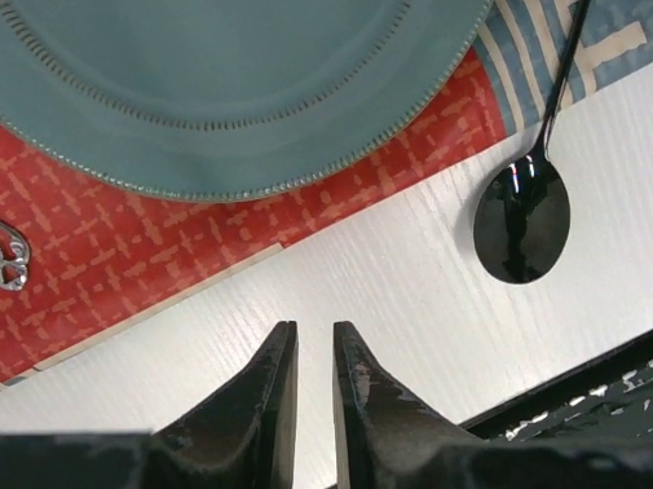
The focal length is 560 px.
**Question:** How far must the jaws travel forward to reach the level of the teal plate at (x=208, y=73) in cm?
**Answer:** 11.2 centimeters.

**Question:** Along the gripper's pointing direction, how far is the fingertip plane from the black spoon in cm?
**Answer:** 8.9 centimeters.

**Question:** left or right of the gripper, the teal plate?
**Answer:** Left.

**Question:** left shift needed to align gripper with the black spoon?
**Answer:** Nope.

